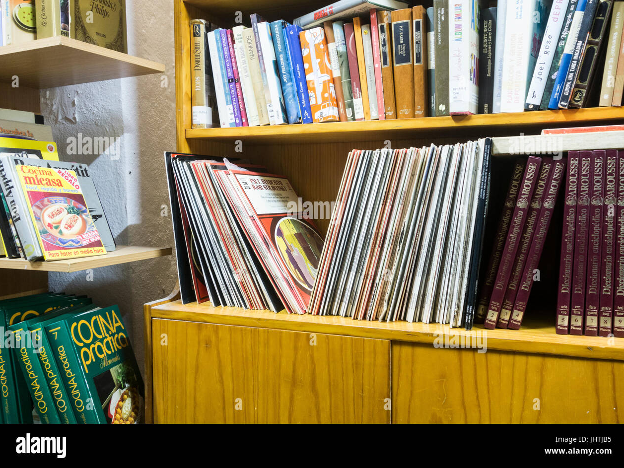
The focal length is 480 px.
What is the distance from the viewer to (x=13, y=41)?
1.16 metres

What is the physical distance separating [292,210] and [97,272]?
0.81 m

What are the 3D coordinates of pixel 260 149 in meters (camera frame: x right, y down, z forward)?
(-0.15, -0.25, 1.42)

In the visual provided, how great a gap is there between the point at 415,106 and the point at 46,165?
889 millimetres

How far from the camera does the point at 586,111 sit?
88 centimetres

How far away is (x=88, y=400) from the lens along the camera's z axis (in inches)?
44.4

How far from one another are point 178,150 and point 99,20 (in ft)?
1.32

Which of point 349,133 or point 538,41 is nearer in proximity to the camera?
point 538,41

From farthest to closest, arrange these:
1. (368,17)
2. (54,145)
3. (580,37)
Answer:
(54,145) → (368,17) → (580,37)

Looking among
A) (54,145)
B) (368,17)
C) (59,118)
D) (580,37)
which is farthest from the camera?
(59,118)

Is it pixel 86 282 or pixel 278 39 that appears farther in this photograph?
pixel 86 282

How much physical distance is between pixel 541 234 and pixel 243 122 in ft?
2.32

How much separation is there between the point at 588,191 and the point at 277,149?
0.83 meters

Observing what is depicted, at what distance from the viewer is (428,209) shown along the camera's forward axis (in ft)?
3.20

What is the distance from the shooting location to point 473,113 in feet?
3.13

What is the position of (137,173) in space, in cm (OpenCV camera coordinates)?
(-57, -20, 157)

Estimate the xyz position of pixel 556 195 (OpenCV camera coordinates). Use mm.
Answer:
(457, -71, 892)

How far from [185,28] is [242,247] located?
22.2 inches

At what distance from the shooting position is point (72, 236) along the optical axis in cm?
114

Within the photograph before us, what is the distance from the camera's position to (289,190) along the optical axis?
1339 millimetres

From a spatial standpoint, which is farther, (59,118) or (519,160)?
(59,118)

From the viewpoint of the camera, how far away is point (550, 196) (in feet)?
2.92

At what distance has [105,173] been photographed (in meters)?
1.61
